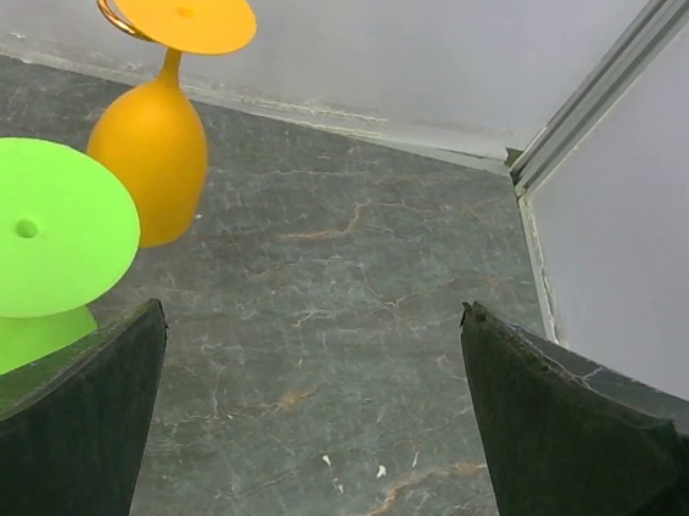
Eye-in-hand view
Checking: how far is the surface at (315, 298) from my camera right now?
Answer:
53.5 cm
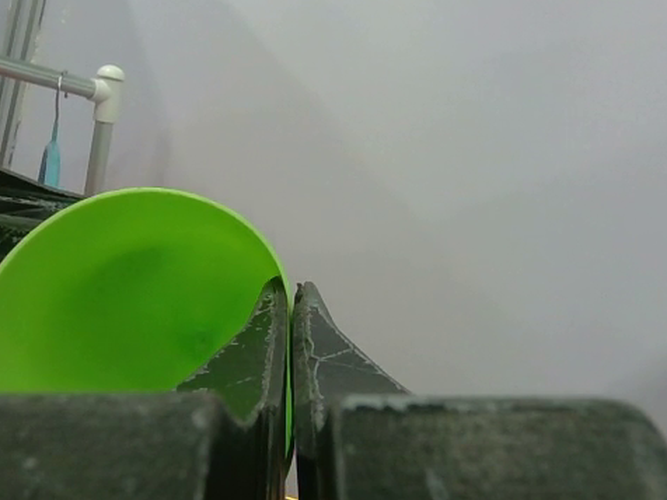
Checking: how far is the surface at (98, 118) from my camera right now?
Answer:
59.7 cm
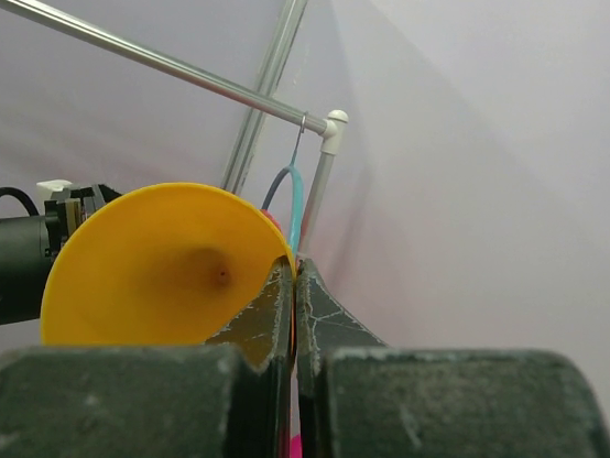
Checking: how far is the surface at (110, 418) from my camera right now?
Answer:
3.1 cm
